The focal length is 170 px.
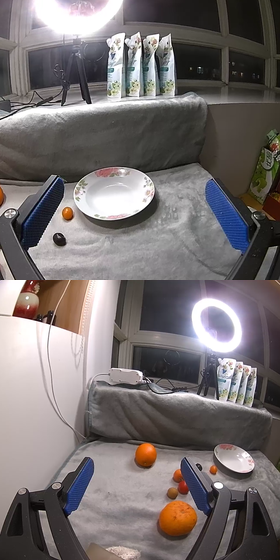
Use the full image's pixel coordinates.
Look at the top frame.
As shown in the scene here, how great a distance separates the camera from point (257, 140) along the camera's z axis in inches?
22.63

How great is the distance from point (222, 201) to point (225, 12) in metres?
1.643

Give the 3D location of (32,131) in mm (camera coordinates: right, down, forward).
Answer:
(-258, -17, 352)

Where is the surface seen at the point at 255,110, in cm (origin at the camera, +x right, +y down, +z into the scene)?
(42.7, -10.1, 51.7)

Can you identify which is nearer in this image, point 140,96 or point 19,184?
point 19,184

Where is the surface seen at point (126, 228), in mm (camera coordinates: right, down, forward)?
(-25, 171, 297)

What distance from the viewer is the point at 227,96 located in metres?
0.615

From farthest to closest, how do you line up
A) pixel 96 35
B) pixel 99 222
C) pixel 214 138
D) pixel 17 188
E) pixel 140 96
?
pixel 96 35 → pixel 140 96 → pixel 214 138 → pixel 17 188 → pixel 99 222

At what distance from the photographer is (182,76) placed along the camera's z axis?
4.079 feet

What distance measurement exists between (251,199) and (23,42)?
1.624m

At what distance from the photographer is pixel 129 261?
0.226 meters

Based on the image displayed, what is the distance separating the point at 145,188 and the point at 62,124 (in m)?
0.242

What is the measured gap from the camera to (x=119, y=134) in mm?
418

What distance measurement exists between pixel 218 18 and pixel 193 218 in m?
1.535

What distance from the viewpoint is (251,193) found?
0.656 meters

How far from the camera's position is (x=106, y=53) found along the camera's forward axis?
41.62 inches

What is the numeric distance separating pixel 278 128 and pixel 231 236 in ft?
2.559

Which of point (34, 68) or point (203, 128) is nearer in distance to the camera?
point (203, 128)

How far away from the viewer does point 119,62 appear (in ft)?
1.698

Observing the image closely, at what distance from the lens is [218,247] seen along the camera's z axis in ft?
0.750

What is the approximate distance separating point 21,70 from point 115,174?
1.033 meters

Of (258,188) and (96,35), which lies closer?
(258,188)

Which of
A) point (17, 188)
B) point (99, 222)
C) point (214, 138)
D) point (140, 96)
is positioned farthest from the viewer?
point (140, 96)
